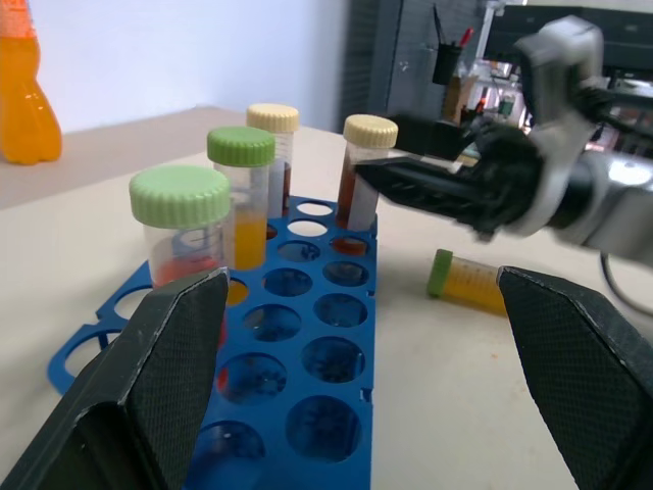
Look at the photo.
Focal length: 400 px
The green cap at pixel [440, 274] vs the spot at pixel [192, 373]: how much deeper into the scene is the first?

The gap is 22.1 centimeters.

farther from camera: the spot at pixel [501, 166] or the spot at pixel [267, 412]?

The spot at pixel [501, 166], I'd say.

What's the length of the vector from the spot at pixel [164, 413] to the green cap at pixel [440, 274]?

About 25.8 centimeters.

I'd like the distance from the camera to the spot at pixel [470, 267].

Looks like 30.1 centimeters.

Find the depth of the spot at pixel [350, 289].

The camera is 22.6 centimeters from the spot at pixel [350, 289].

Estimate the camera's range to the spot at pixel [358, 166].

Somewhere near 23.3 centimeters.

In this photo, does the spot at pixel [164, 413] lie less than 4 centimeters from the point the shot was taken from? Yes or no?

no

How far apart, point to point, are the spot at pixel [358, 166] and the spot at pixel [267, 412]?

Looks like 14.3 centimeters.

